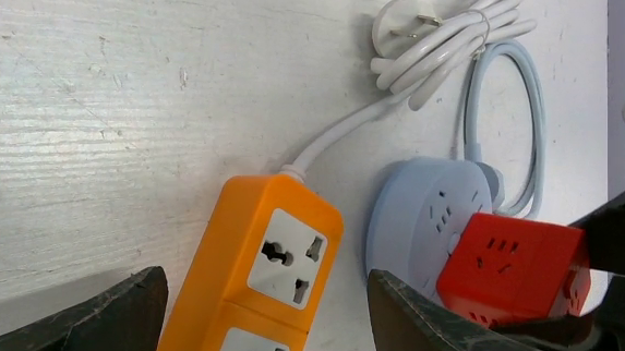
1. For alignment with the red cube adapter at pixel (513, 270), what lateral step should the arm take?
0.127 m to the right.
